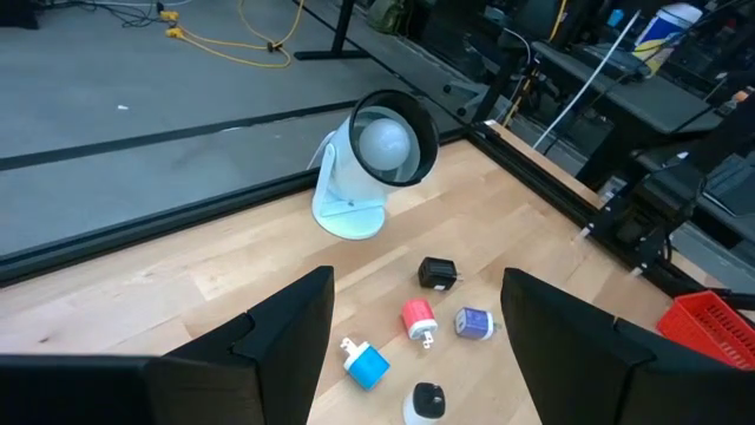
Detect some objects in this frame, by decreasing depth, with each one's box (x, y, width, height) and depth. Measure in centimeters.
1. yellow extension cord: [166, 0, 138, 68]; 258.1 cm
2. red plastic basket: [656, 290, 99, 80]; 61.4 cm
3. black usb charger: [418, 257, 40, 33]; 48.1 cm
4. purple usb charger: [455, 307, 43, 33]; 44.6 cm
5. white lamp: [313, 90, 126, 150]; 43.1 cm
6. red usb charger: [402, 299, 36, 49]; 42.4 cm
7. blue usb charger: [341, 338, 48, 53]; 36.1 cm

